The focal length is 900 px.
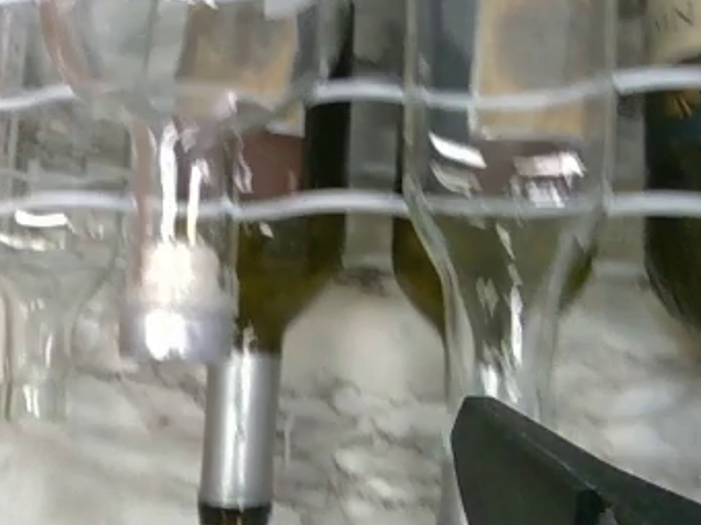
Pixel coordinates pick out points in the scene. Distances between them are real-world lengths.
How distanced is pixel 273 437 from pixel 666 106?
17.6 centimetres

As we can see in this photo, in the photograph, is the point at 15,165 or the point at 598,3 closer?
the point at 598,3

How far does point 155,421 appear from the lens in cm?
39.1

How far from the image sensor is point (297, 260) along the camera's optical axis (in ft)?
1.087

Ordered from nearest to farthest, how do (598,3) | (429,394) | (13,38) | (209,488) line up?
1. (598,3)
2. (209,488)
3. (429,394)
4. (13,38)

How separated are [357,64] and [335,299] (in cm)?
10.0

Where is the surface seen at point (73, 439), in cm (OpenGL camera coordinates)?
(-12.7, -8.1, -39.3)

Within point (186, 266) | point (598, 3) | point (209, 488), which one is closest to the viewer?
point (186, 266)

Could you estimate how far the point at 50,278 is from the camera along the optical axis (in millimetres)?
348

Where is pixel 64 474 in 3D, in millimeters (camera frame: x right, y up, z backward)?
(-130, -97, -390)

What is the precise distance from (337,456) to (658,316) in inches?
5.60

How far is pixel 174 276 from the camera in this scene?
0.805 ft

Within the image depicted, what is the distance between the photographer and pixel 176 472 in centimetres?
38.5

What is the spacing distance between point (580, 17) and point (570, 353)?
0.142m

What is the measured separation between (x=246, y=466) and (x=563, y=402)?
13.4 centimetres

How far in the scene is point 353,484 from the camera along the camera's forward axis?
377 millimetres

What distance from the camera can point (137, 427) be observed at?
39.1 cm

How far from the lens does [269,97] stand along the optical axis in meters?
0.265

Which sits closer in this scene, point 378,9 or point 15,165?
point 378,9

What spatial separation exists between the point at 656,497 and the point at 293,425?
0.291 m

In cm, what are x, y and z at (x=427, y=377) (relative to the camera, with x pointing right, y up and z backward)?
(3.1, -4.9, -38.3)

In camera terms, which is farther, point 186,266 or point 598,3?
point 598,3

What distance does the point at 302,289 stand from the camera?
0.338 metres
